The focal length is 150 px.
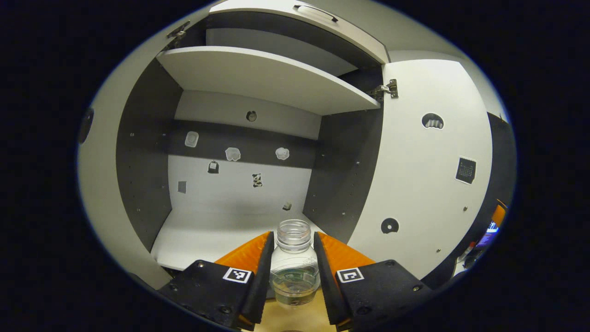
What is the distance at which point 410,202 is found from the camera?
0.198 metres

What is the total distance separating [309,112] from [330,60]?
22.0cm

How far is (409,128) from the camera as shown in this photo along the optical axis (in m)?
0.214

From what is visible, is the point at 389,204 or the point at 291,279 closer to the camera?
the point at 291,279

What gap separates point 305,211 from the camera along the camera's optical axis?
0.519 m

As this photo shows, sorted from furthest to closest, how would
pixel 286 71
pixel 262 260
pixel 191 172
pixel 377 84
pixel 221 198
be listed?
pixel 221 198
pixel 191 172
pixel 377 84
pixel 286 71
pixel 262 260

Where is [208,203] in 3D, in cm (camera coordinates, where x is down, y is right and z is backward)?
(12.7, -27.0, -39.5)

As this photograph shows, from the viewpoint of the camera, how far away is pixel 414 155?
20.4cm

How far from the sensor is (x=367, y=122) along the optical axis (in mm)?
317

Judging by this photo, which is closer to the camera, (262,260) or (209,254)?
(262,260)

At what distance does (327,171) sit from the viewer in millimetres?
443

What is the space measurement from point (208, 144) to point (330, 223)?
17.08 inches

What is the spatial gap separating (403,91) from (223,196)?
57.6 cm

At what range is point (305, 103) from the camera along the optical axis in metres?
0.396

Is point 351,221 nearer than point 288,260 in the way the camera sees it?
No

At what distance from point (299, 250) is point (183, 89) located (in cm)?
50.5

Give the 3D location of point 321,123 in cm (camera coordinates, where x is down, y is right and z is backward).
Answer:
(-18.0, 9.8, -49.4)

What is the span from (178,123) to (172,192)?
23.8 cm

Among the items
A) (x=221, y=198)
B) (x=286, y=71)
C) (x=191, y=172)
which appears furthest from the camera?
(x=221, y=198)

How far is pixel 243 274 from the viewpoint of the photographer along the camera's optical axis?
6.0cm

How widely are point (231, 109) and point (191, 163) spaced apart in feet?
0.684

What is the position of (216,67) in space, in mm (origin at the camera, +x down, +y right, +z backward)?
(-219, -149, -189)

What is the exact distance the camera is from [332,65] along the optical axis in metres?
0.349
